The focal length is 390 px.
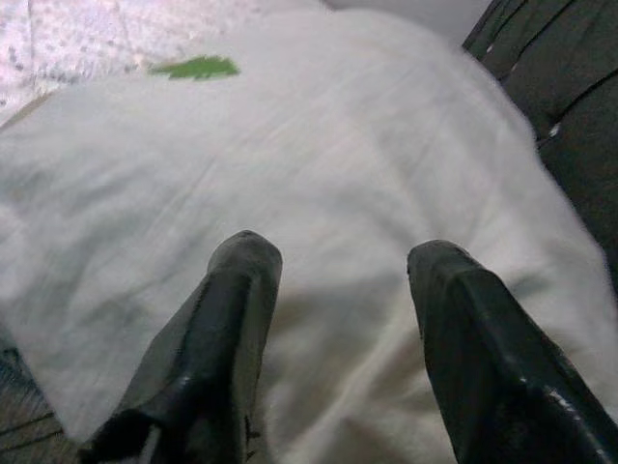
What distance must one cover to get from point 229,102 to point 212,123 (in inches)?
0.79

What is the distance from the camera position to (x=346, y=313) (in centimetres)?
12.8

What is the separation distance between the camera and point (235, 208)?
0.484ft

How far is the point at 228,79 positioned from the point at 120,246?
10.5 centimetres

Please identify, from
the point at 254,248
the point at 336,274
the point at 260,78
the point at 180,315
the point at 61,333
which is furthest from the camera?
the point at 260,78

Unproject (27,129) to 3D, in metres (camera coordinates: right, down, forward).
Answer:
(-0.129, -0.045, 0.180)

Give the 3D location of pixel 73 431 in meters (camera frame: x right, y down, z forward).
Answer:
(-0.096, 0.083, 0.160)

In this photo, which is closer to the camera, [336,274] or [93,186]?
[336,274]

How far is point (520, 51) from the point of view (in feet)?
2.013

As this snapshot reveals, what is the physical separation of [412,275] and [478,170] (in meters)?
0.106

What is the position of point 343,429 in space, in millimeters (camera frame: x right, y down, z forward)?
(11, 63, 123)

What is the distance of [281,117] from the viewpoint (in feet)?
0.599

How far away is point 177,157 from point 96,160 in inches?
1.48

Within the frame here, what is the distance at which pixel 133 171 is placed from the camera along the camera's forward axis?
16.1 cm

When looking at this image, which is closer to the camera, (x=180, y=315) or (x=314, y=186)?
(x=180, y=315)

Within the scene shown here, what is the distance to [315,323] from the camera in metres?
0.128

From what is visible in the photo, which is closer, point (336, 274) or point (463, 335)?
point (463, 335)

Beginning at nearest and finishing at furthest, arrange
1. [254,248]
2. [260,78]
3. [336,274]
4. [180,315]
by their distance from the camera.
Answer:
[180,315] → [254,248] → [336,274] → [260,78]

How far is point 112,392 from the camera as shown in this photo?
6.14 inches

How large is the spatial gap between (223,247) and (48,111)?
0.141 meters

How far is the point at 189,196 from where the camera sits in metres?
0.152

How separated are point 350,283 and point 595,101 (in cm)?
35.9

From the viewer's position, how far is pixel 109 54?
1.440 feet
